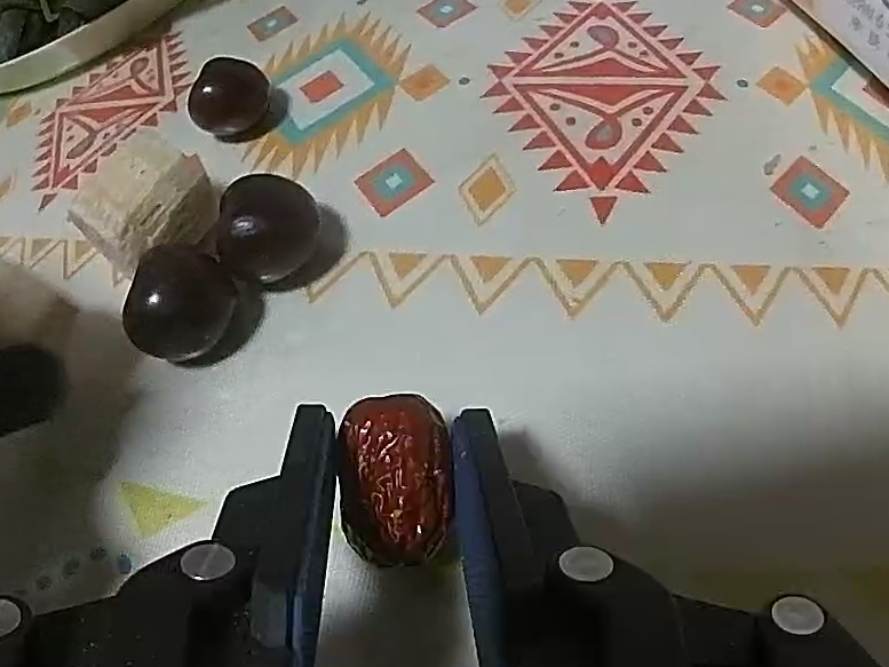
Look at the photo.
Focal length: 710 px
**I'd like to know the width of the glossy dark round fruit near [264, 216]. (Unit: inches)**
1.0 inches

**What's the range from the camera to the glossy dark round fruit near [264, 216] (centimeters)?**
16.4 centimeters

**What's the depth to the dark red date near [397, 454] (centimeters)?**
11.4 centimeters

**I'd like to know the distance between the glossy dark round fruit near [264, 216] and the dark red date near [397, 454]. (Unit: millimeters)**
72 millimeters

